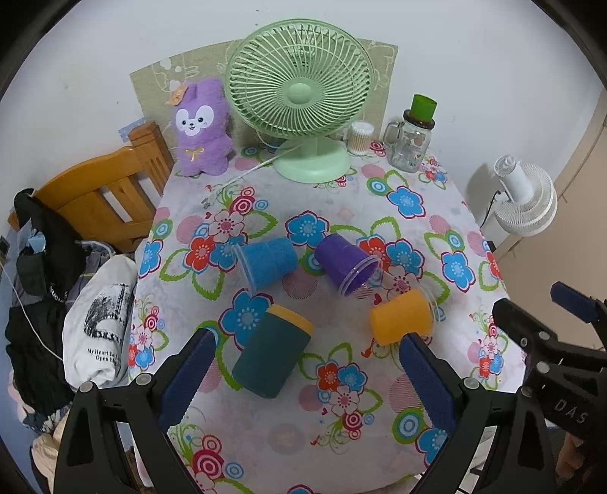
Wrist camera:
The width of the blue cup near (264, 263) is 78mm.
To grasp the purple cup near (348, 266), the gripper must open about 57mm.
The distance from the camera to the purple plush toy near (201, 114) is 368mm.
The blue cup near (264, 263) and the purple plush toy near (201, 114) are 349mm apart.
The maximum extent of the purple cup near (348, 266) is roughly 89mm.
